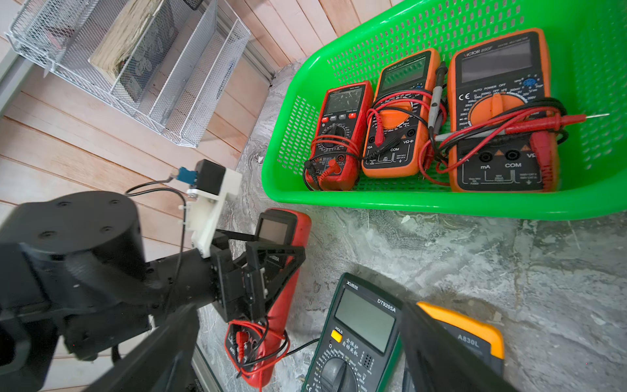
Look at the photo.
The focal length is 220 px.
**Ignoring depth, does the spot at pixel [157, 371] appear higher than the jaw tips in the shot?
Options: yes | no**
no

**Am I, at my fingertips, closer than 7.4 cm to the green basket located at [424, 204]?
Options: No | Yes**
No

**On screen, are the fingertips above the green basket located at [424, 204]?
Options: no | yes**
no

